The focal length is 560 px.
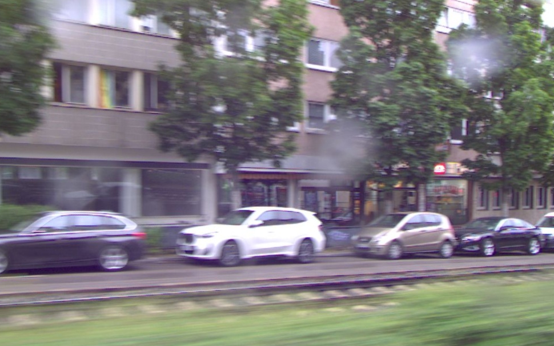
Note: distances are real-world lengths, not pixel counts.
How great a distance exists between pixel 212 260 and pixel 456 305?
1294 cm

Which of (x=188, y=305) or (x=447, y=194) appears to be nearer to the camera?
(x=188, y=305)

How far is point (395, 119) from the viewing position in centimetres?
2517

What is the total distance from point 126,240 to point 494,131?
2059cm

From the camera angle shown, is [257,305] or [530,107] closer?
[257,305]

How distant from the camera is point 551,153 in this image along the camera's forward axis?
104 feet

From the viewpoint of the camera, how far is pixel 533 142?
26437mm

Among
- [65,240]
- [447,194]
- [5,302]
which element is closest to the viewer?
[5,302]

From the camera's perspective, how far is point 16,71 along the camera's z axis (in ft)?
50.0

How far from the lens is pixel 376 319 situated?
775 cm

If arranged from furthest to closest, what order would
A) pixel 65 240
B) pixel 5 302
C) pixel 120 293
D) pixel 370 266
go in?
pixel 370 266 > pixel 65 240 > pixel 120 293 > pixel 5 302

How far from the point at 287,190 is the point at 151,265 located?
12.1 metres

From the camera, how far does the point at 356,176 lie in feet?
75.1

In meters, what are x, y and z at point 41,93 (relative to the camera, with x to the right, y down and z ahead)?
(-6.87, -2.23, 16.04)

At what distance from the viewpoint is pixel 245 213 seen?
51.9 feet

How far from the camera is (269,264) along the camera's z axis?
15727mm

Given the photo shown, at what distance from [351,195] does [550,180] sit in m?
12.8

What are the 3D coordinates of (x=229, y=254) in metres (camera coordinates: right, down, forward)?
(-1.30, 2.16, 15.21)

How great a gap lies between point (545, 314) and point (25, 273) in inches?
461

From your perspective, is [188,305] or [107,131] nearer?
[188,305]

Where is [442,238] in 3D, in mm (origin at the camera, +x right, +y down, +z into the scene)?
(5775, 2243, 20281)

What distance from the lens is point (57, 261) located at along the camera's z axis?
12557mm

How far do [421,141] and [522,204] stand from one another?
15125 millimetres
